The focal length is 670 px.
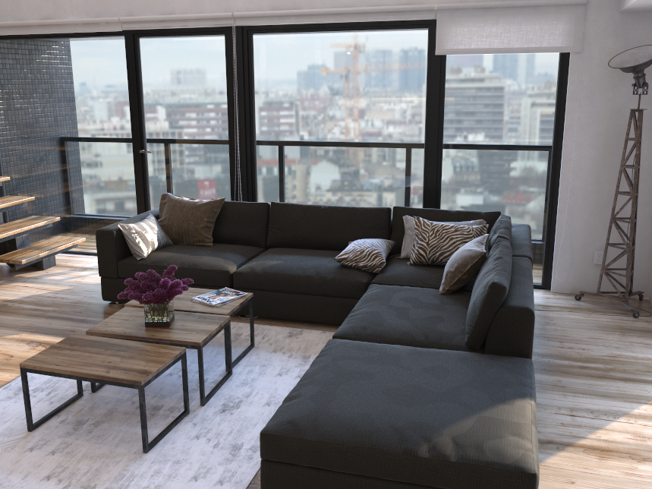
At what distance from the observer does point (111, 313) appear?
189 inches

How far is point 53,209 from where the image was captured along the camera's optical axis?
21.1ft

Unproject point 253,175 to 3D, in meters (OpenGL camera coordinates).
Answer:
(-0.63, 0.59, -5.80)

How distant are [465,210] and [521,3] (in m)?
1.52

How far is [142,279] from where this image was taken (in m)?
3.58

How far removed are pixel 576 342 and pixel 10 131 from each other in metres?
5.33

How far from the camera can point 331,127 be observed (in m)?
5.53

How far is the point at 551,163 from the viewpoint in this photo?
5136 millimetres

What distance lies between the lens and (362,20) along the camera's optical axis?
519cm

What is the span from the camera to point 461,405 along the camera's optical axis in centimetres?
264

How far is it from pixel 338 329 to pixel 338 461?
115 cm

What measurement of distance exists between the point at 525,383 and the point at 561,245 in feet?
8.31

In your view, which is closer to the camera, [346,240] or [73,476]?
[73,476]

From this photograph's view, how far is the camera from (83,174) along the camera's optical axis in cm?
626

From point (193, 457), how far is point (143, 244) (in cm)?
228

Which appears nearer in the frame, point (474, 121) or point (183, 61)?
point (474, 121)

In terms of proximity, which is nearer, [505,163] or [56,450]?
[56,450]

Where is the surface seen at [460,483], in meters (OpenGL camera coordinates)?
(0.46, -0.82, -2.32)

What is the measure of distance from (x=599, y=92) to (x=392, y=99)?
1.50 m

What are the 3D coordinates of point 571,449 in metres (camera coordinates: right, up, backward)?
(1.10, -0.92, -3.04)

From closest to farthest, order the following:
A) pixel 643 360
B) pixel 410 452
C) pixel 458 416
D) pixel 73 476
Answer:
pixel 410 452 < pixel 458 416 < pixel 73 476 < pixel 643 360

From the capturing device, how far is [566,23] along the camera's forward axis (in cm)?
481

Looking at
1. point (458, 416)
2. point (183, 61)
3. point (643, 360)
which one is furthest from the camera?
point (183, 61)
